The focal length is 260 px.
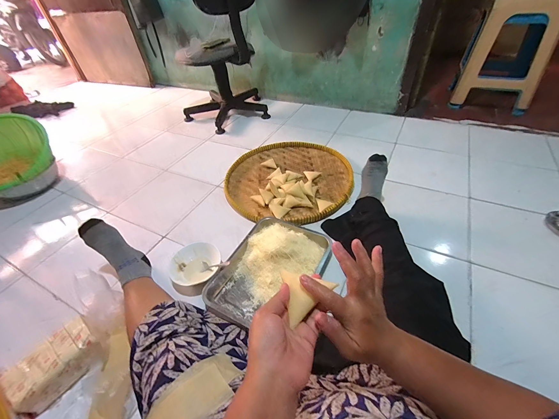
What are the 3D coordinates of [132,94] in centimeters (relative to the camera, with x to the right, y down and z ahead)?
(-114.7, -89.5, 199.1)

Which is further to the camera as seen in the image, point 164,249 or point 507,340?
point 164,249

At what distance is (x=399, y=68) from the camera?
4.284 ft

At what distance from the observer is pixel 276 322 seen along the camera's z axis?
0.938 ft

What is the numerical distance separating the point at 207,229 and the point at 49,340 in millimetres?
478

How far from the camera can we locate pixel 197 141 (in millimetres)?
1378

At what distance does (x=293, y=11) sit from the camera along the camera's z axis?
131.5 cm

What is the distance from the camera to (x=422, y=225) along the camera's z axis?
2.896ft

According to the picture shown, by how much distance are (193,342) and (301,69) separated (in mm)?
1496

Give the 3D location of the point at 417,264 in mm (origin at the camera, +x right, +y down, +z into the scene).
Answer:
(395, 158, 729)

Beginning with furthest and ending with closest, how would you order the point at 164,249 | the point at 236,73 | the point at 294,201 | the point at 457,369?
the point at 236,73
the point at 294,201
the point at 164,249
the point at 457,369

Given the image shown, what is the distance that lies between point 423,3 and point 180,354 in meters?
1.590

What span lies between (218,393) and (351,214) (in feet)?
2.084

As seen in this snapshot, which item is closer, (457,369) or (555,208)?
(457,369)

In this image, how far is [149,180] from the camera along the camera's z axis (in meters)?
1.125

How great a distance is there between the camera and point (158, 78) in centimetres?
201.0

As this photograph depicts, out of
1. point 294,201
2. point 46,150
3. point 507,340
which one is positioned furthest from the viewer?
point 46,150

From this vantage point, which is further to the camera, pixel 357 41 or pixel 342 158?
pixel 357 41

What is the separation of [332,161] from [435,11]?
0.833 m

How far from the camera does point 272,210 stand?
0.915 metres

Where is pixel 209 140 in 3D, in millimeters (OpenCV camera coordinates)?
(-375, -370, 1367)

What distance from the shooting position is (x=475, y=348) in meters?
0.580

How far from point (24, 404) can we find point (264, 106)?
1.477 m
